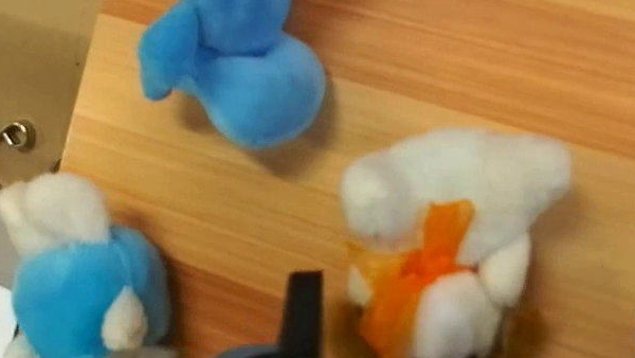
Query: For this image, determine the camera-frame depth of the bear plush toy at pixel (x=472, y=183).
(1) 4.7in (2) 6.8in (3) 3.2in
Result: (2) 6.8in
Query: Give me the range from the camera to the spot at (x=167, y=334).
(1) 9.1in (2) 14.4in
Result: (1) 9.1in
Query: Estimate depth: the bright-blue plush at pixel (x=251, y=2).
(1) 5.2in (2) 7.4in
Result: (2) 7.4in
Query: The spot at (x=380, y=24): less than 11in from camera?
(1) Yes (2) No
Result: (1) Yes
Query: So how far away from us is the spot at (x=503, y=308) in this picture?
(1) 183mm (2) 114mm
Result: (1) 183mm
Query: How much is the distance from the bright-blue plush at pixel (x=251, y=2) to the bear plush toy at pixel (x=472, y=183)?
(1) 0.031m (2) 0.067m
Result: (2) 0.067m
